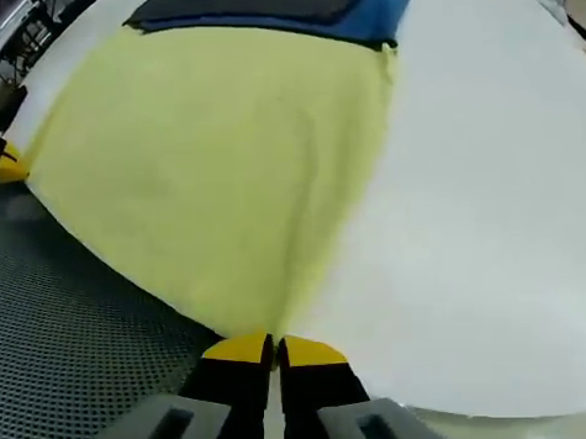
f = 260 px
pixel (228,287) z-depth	13.5 cm
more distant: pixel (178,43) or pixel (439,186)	pixel (178,43)
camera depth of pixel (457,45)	18.1 cm
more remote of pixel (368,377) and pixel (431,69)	pixel (431,69)
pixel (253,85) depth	17.1 cm
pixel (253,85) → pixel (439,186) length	14.5 cm
